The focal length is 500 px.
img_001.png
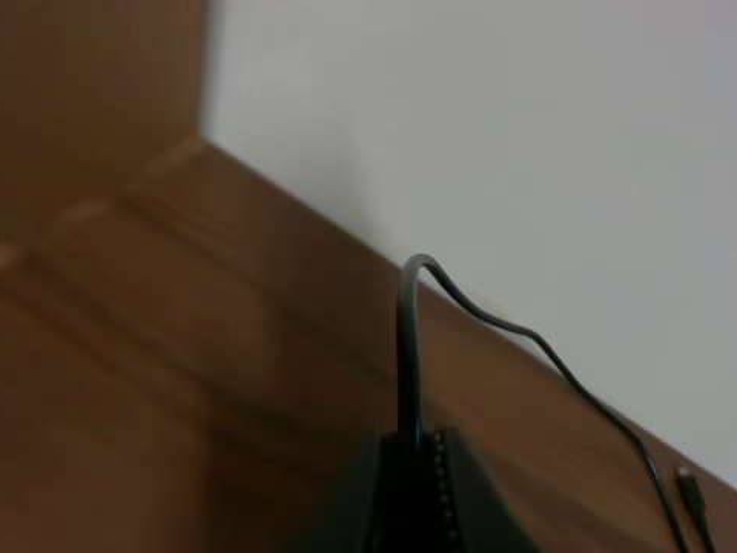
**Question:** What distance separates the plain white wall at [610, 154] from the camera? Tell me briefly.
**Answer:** About 0.225 metres.

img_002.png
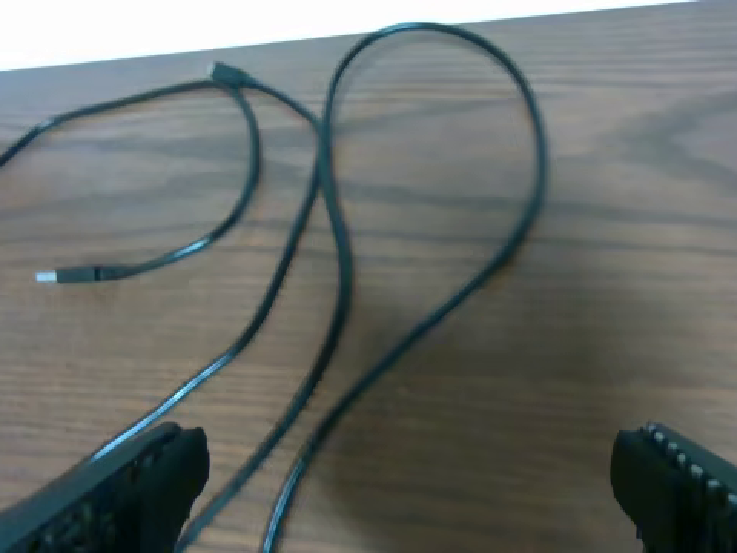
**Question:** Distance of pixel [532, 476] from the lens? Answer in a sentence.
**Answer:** I'd say 0.168 metres.

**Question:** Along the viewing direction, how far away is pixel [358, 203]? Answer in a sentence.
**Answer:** It's about 0.246 metres away.

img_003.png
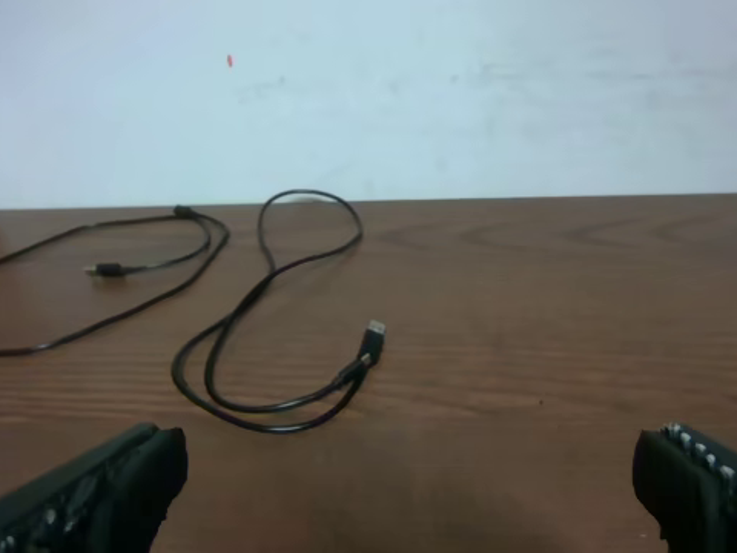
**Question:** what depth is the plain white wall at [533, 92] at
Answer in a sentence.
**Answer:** The plain white wall at [533, 92] sits about 0.537 metres away.

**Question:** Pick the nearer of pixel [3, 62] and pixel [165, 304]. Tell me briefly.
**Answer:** Should be pixel [165, 304].

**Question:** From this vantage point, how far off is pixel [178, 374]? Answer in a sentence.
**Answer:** It's roughly 0.370 metres from the lens.

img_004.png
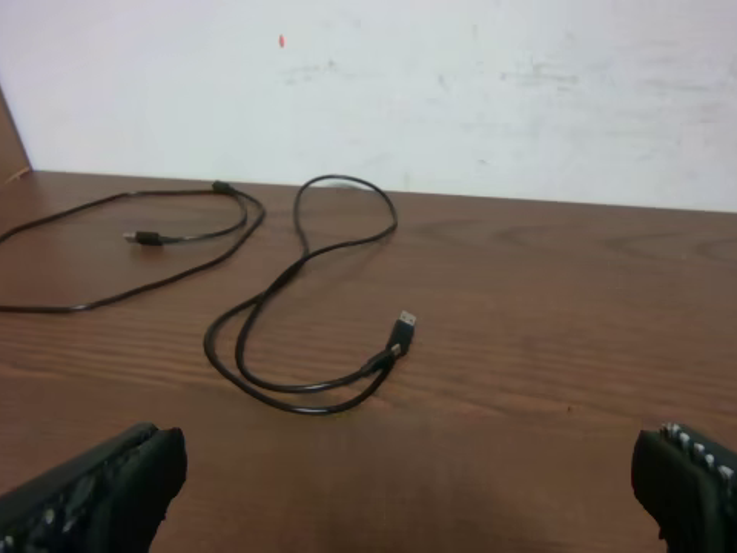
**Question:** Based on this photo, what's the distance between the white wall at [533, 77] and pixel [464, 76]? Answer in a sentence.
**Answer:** They're about 0.074 metres apart.

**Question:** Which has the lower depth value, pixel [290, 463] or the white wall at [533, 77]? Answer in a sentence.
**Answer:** Pixel [290, 463] is closer to the camera.

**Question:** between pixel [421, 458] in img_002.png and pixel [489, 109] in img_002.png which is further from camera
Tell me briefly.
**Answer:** Pixel [489, 109] in img_002.png.

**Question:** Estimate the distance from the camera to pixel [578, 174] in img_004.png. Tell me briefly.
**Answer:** 0.565 metres from the camera.

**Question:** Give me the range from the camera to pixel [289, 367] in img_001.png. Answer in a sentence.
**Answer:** It's 0.275 metres away.

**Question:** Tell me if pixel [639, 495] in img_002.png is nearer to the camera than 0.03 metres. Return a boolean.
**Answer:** False

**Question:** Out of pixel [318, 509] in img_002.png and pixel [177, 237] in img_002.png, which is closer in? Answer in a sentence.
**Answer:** Pixel [318, 509] in img_002.png is nearer.

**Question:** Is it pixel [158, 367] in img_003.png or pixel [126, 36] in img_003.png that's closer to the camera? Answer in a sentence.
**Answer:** I'd say pixel [158, 367] in img_003.png.

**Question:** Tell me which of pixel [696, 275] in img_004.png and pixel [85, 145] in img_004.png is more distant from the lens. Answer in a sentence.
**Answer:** It's pixel [85, 145] in img_004.png.

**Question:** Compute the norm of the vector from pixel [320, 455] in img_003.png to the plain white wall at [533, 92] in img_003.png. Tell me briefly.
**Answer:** 0.444 metres or so.

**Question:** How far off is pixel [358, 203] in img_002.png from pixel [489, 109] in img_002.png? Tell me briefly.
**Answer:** Around 0.084 metres.

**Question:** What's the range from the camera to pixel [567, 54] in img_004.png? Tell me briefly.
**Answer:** 0.504 metres.

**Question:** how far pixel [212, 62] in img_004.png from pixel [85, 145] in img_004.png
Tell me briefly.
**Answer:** approx 0.212 metres

